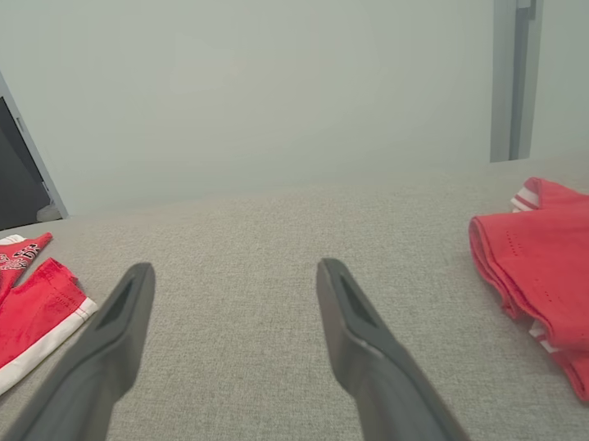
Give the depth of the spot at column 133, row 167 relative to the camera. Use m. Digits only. 0.888
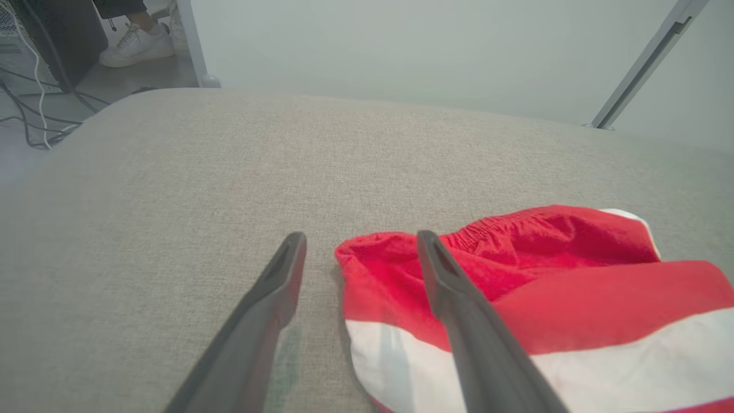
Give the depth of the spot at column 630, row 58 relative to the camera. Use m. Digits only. 0.597
